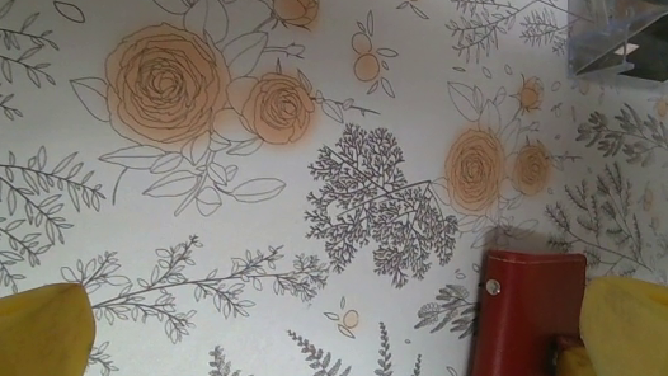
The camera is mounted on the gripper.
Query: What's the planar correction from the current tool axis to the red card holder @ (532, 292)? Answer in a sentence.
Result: Go 95 mm to the right and 102 mm down.
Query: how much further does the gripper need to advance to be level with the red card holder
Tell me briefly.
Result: 104 mm more.
